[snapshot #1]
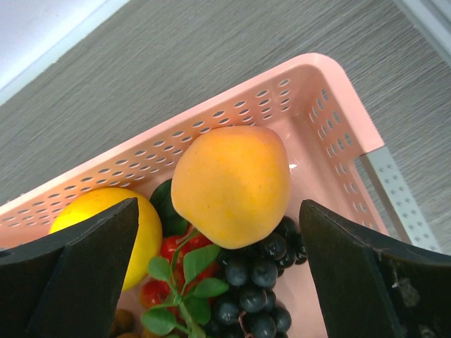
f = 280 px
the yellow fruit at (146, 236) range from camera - 202 mm
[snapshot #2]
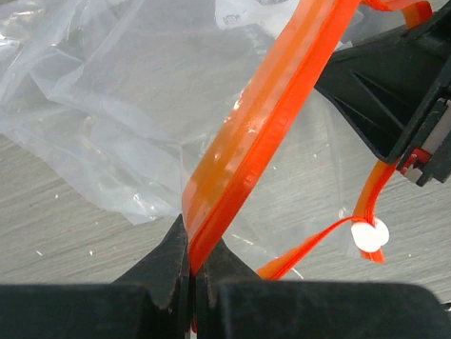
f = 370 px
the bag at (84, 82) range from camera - 307 mm
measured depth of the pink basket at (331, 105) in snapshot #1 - 159 mm
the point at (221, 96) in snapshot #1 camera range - 163 mm
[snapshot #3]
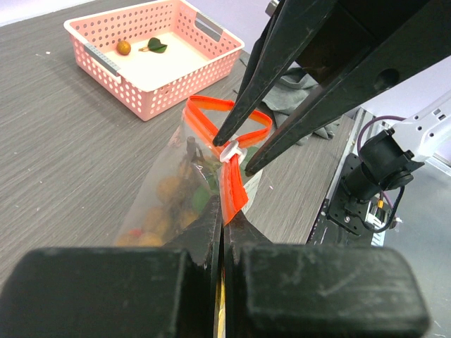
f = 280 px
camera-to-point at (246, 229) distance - 97 mm
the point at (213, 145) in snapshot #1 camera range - 170 mm
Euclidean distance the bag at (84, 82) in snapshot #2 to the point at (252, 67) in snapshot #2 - 140 mm
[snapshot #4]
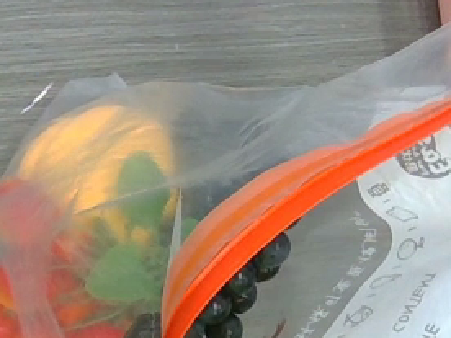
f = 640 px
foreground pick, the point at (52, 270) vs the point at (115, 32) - The point at (52, 270)
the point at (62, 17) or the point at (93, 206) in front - The point at (93, 206)
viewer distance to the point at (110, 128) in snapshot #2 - 317 mm
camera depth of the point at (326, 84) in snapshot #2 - 225 mm
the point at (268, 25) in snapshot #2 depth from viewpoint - 287 mm
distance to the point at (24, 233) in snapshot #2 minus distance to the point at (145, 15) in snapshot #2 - 66 mm
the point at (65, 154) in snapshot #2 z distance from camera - 328 mm
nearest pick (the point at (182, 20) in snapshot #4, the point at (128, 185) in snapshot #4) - The point at (128, 185) in snapshot #4
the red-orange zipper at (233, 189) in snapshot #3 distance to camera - 123 mm
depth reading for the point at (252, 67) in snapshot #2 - 296 mm
